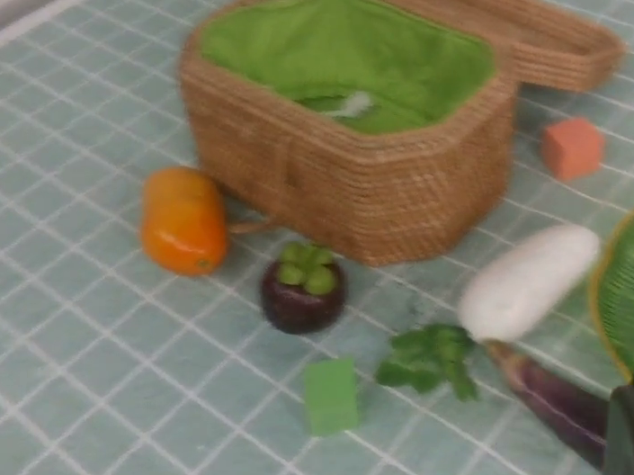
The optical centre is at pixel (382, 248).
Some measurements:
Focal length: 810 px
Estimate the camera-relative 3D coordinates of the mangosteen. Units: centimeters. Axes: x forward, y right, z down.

(56.7, -5.5, 2.2)

